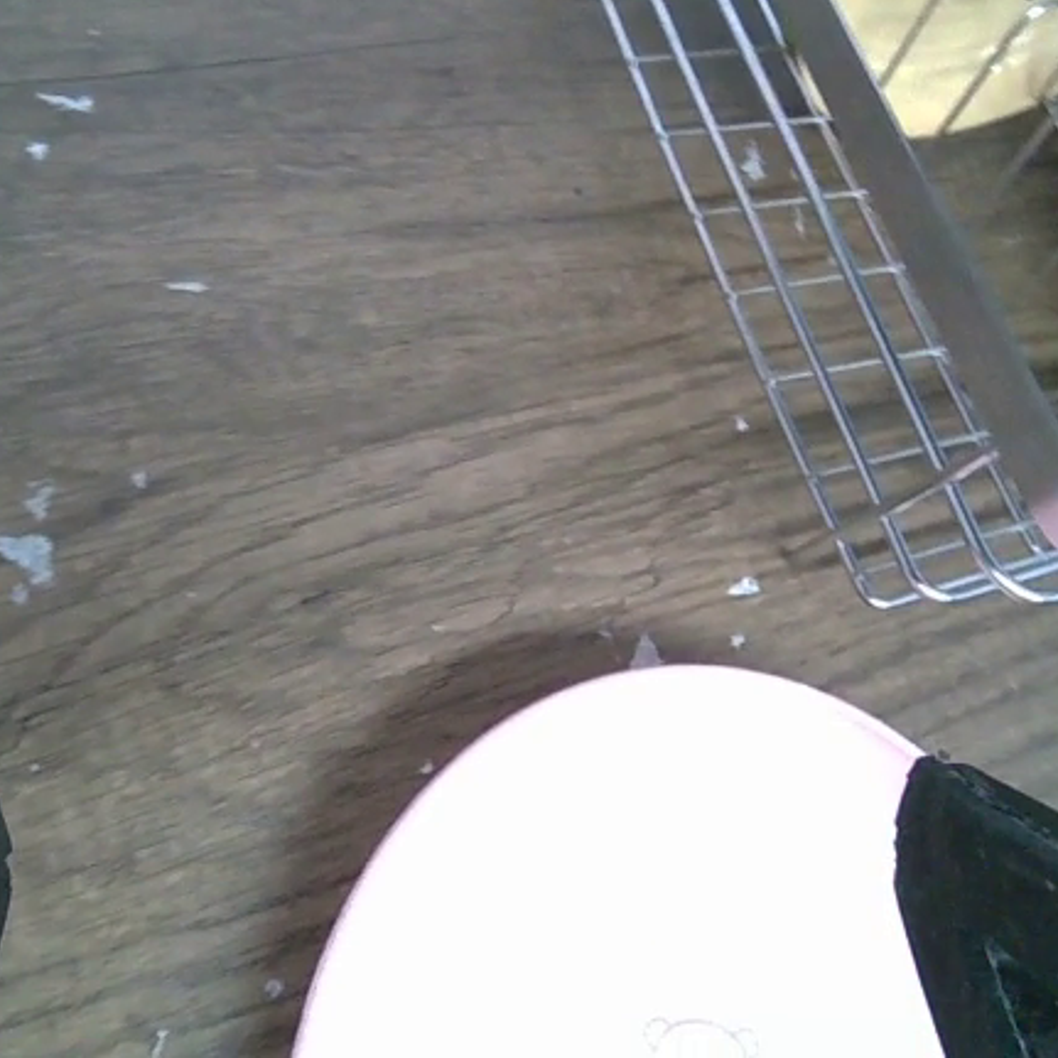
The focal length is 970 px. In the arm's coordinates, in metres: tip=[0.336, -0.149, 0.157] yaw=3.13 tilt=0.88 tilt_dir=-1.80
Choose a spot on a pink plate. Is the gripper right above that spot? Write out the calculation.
Pink plate: pixel (644, 872)
Going straight down, the gripper lands at: (295, 872)
Error right in the picture: about 0.085 m
Error up in the picture: about 0.000 m
Picture right, in the arm's axes = (cos(yaw), sin(yaw)) = (cos(3.13), sin(3.13)) = (-1.000, 0.012)
Picture up, in the arm's axes = (-sin(yaw), cos(yaw)) = (-0.012, -1.000)
Move = error right * picture right + error up * picture up = 0.085 * (-1.000, 0.012) + 0.000 * (-0.012, -1.000) = (-0.085, 0.001) m
Target = tip + move = (0.336, -0.149) + (-0.085, 0.001) = (0.251, -0.148) m
Distance to move = sqrt((-0.085)^2 + 0.001^2) = 0.085 m
Lined up (within 0.02 m)? 0.085 >= 0.02, so no
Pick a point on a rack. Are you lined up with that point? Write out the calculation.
Rack: pixel (983, 457)
Going straight down, the gripper lands at: (295, 872)
Error right in the picture: about 0.126 m
Error up in the picture: about 0.076 m
Picture right, in the arm's axes = (cos(yaw), sin(yaw)) = (cos(3.13), sin(3.13)) = (-1.000, 0.012)
Picture up, in the arm's axes = (-sin(yaw), cos(yaw)) = (-0.012, -1.000)
Move = error right * picture right + error up * picture up = 0.126 * (-1.000, 0.012) + 0.076 * (-0.012, -1.000) = (-0.127, -0.074) m
Target = tip + move = (0.336, -0.149) + (-0.127, -0.074) = (0.209, -0.223) m
Distance to move = sqrt((-0.127)^2 + (-0.074)^2) = 0.147 m
Lined up (within 0.02 m)? 0.147 >= 0.02, so no
